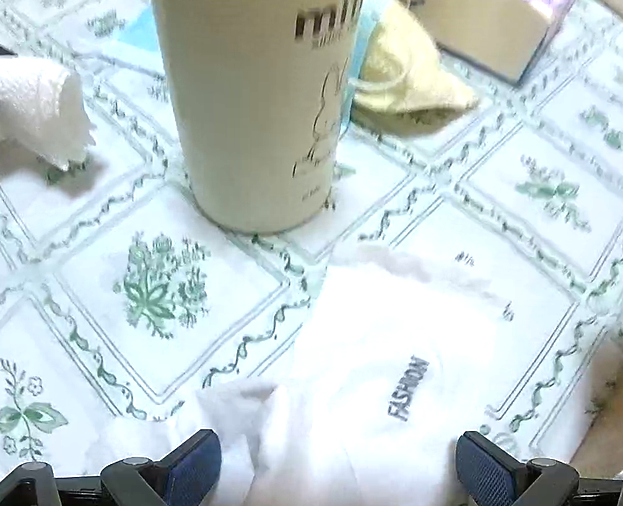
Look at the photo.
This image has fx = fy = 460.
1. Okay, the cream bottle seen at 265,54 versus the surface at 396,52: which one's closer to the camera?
The cream bottle seen at 265,54.
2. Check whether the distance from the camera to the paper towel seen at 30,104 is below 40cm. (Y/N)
Y.
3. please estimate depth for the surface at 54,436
15.3cm.
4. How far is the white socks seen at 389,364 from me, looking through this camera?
17.1cm.
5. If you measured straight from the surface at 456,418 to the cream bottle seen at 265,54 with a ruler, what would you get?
14.1cm.
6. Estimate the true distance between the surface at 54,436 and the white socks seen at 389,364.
13.7cm.
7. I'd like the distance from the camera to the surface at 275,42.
12.0cm.
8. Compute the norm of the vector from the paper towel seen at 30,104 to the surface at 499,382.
22.4cm.
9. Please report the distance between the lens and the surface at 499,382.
16.8cm.
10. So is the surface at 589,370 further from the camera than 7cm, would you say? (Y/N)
Y.
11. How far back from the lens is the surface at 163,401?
16.2cm.
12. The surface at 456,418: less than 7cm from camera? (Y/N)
N.
